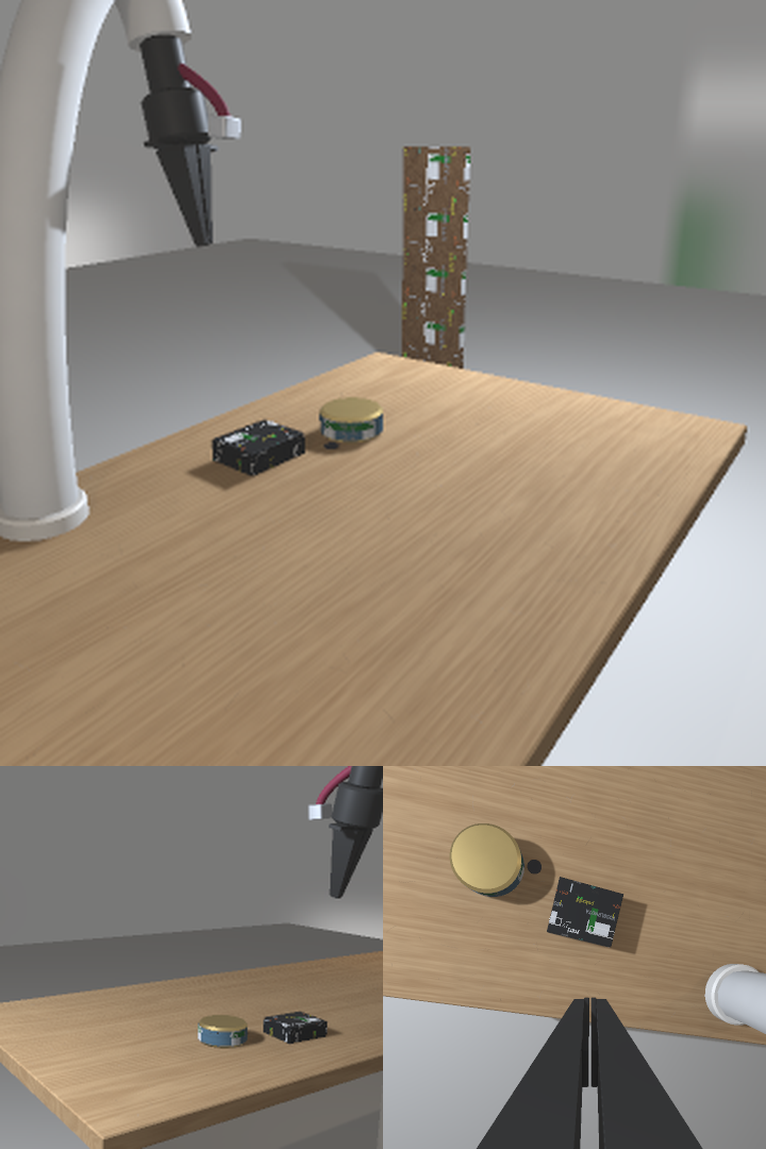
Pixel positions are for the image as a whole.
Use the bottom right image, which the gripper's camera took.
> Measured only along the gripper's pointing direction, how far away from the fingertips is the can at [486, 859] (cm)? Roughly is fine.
about 24 cm
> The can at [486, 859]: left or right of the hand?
left
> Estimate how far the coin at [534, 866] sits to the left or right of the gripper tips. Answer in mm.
76 mm to the left
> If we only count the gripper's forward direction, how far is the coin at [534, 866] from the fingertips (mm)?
about 274 mm
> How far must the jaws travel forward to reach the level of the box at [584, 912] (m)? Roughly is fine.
about 0.24 m
